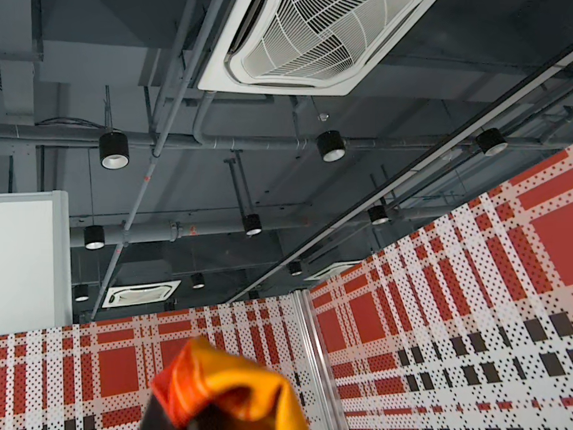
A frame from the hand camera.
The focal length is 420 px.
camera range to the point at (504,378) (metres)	0.6
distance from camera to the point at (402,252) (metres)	0.7
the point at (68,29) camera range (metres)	1.8
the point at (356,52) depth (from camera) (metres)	2.2
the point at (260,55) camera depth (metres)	2.0
